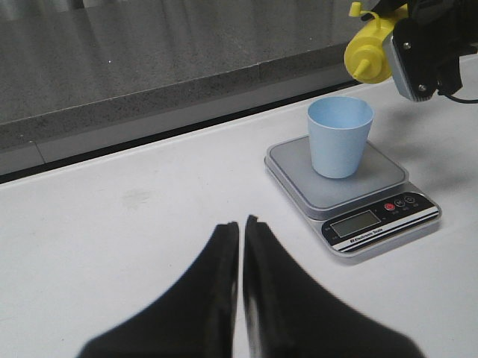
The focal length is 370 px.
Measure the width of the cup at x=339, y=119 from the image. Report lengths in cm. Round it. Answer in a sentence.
To grasp the cup at x=339, y=119, the gripper must open about 6cm.

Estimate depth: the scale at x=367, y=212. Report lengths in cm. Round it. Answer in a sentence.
In camera coordinates, the scale at x=367, y=212 has a depth of 43cm.

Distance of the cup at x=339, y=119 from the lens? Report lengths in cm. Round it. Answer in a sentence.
The cup at x=339, y=119 is at a depth of 46cm.

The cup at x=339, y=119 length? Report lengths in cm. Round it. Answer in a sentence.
The object referred to as the cup at x=339, y=119 is roughly 10cm long.

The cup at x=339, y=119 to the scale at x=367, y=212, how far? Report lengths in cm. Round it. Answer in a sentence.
As the crow flies, the cup at x=339, y=119 to the scale at x=367, y=212 is 12cm.

